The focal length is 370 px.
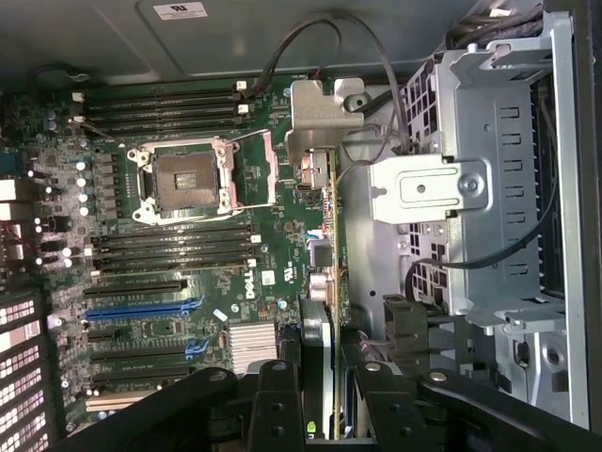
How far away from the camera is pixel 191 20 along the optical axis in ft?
0.79

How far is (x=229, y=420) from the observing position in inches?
3.83

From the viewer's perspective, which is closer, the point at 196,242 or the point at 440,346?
the point at 440,346

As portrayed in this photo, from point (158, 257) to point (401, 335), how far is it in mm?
222

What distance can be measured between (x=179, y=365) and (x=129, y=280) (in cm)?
9.2

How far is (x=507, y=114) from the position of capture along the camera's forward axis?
0.27 metres

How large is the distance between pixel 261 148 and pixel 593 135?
241 millimetres

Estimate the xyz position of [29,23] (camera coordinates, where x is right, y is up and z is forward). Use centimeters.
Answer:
(-17.0, 13.0, 23.0)

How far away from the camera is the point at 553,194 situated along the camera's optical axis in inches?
8.96

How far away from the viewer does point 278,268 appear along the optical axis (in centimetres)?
34.5

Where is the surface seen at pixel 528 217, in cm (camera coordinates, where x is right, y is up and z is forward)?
(16.7, 0.9, 26.9)

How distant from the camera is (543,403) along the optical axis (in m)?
0.25

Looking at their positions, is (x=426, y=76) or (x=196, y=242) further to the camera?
(x=196, y=242)

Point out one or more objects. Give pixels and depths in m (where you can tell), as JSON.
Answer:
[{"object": "gpu", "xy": [327, 273]}, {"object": "drive cage", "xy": [489, 169], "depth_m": 0.267}, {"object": "open CPU socket", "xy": [182, 181], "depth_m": 0.337}]

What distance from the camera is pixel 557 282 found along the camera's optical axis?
0.27 metres

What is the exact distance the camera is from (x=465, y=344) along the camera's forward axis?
0.27m

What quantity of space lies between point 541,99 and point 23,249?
1.423 feet
